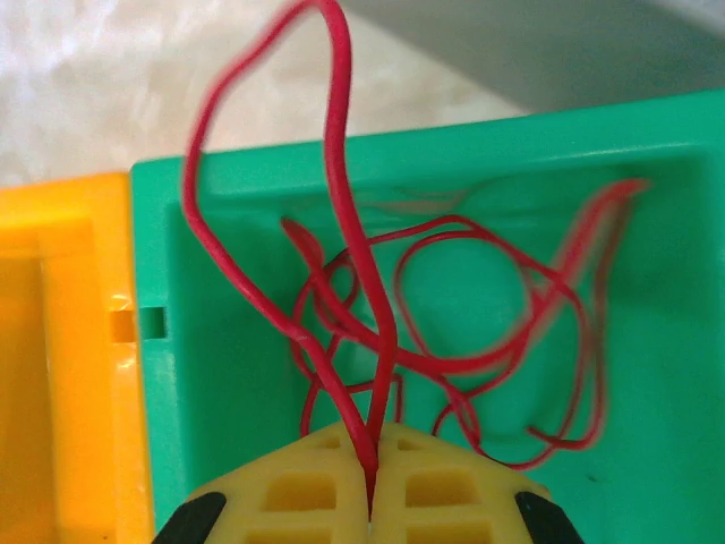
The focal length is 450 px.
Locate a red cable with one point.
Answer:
(360,255)

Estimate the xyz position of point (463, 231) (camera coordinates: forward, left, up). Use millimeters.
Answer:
(152, -34, 15)

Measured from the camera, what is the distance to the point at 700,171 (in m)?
0.07

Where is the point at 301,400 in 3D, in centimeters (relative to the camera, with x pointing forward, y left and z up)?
(16.1, 2.2, -4.5)

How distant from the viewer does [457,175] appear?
0.272ft

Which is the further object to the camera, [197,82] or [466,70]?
[197,82]

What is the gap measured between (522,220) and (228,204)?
96 mm

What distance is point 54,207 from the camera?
100mm

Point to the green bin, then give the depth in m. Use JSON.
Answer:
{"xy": [566, 125], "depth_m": 0.077}

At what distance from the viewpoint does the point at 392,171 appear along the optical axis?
0.275 feet

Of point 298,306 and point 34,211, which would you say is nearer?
point 34,211

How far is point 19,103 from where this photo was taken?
0.20 meters

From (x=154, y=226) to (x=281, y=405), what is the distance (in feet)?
0.24

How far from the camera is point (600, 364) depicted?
14.0 centimetres

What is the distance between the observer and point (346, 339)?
0.16 meters

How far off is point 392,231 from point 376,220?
0.038 ft

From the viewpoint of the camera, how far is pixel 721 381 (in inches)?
2.95

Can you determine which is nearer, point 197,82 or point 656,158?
point 656,158
